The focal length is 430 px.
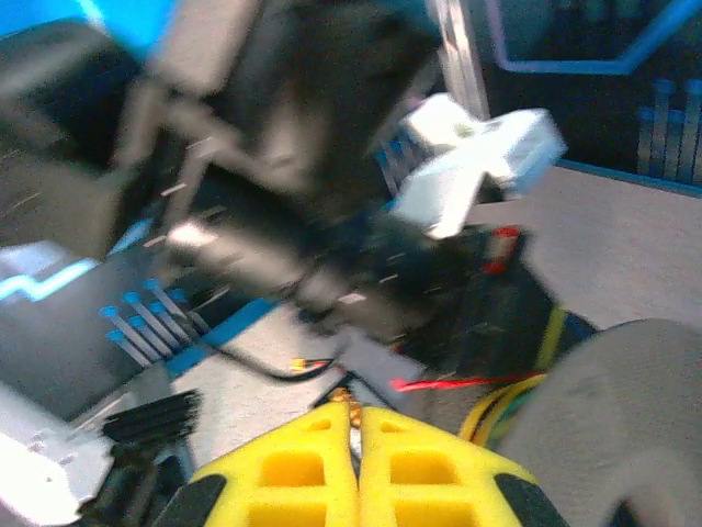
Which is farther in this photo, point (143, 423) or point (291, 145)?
point (143, 423)

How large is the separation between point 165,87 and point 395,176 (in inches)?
28.35

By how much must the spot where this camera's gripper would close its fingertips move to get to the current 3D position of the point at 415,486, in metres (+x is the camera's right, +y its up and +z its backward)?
(0.007, 0.004, 0.033)

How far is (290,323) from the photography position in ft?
2.184

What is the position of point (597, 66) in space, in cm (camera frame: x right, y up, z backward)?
(34.4, 28.3, -59.7)

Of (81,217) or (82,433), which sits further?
(82,433)

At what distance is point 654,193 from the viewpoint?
58.3 cm

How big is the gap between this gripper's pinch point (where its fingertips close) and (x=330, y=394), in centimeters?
42.8

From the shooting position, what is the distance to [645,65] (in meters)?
0.547

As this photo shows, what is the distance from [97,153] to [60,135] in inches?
0.43

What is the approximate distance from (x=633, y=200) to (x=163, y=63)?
64.7 centimetres

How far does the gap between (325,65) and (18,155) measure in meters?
0.091

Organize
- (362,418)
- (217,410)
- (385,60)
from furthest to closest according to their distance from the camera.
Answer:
1. (217,410)
2. (385,60)
3. (362,418)

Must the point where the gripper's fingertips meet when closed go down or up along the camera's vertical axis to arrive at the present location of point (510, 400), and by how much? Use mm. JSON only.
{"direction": "down", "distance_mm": 33}

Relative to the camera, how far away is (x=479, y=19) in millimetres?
715

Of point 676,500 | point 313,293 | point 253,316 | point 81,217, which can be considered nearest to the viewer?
point 81,217

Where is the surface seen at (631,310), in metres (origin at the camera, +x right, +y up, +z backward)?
(0.305, -0.046, -0.465)

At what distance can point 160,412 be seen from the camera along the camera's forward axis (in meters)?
0.589

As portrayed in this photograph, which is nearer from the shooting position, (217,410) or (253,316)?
(217,410)

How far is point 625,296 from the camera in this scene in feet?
1.574

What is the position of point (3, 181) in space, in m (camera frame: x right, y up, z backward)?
(-0.100, 0.025, -0.122)

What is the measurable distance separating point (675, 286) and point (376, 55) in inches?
19.98

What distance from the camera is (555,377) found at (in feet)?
0.525

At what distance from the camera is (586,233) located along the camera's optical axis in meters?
0.576

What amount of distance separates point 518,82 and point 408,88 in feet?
2.363

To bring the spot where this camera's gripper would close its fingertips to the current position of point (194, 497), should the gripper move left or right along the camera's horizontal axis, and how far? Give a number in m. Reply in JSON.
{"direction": "left", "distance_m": 0.023}

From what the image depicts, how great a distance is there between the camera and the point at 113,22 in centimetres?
51.7
